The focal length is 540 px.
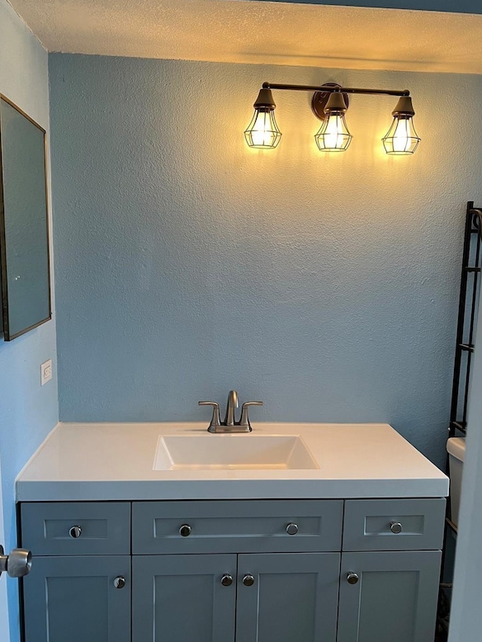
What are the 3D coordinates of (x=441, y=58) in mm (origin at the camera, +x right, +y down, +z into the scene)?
(736, -966, 2010)

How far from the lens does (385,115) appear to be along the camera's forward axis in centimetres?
220

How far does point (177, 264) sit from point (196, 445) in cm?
73

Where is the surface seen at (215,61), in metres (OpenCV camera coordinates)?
(-0.10, -1.00, 2.09)

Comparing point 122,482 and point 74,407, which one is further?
point 74,407

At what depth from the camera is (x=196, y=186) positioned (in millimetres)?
2165

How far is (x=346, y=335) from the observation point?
7.52 feet

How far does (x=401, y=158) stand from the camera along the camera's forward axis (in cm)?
222

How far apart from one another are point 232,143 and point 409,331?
3.52 feet

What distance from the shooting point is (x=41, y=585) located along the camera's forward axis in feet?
5.63

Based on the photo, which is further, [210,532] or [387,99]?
[387,99]

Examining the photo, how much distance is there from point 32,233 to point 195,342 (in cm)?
78

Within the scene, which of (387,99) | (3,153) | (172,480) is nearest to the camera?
(3,153)

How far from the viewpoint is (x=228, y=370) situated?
226 centimetres

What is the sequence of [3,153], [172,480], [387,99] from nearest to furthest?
1. [3,153]
2. [172,480]
3. [387,99]

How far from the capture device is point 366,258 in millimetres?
2259

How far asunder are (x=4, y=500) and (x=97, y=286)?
2.99ft

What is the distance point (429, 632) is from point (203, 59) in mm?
2232

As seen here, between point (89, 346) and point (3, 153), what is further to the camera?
point (89, 346)

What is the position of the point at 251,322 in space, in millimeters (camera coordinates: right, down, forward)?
(43, 5, 2249)

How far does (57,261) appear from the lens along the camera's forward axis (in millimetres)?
2151

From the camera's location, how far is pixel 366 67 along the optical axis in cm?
212

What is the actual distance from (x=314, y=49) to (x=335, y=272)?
0.84 meters
